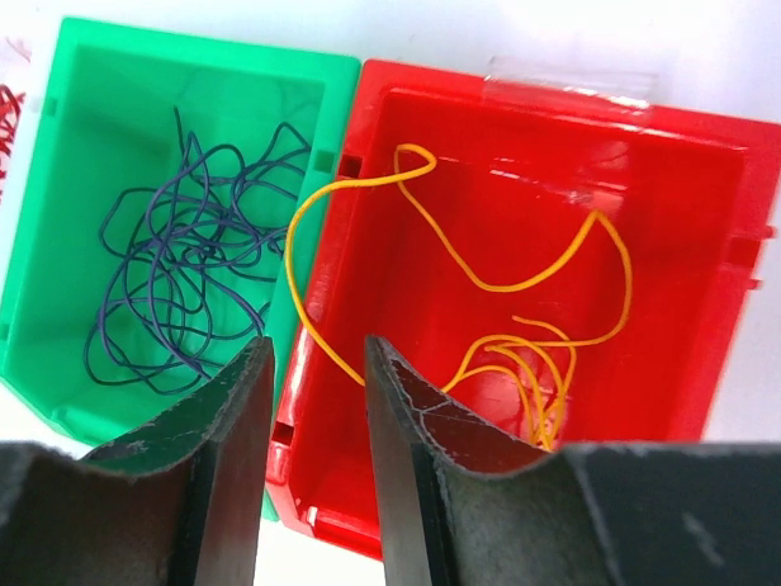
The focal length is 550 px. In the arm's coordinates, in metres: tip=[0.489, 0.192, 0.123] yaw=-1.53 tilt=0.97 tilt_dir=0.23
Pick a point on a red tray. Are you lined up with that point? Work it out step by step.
Red tray: at (543, 160)
Going straight down, the gripper lands at: (355, 337)
Error right in the picture ≈ 0.068 m
Error up in the picture ≈ 0.067 m
Picture right, in the arm's axes = (cos(yaw), sin(yaw)) = (cos(-1.53), sin(-1.53)) = (0.041, -0.999)
Picture up, in the arm's axes = (-sin(yaw), cos(yaw)) = (0.999, 0.041)
Move = error right × picture right + error up × picture up = 0.068 × (0.041, -0.999) + 0.067 × (0.999, 0.041) = (0.070, -0.065) m
Goal = tip + move = (0.489, 0.192) + (0.070, -0.065) = (0.559, 0.127) m
Distance to move = √(0.070² + (-0.065)²) = 0.096 m
Lined up (within 0.02 m)? 0.096 ≥ 0.02, so no
